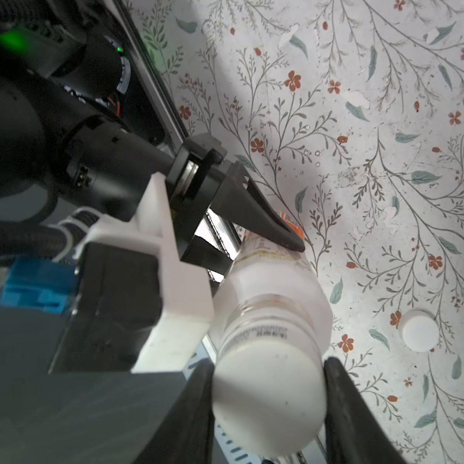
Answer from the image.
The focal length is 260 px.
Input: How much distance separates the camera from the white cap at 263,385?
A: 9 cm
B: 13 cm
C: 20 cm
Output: A: 9 cm
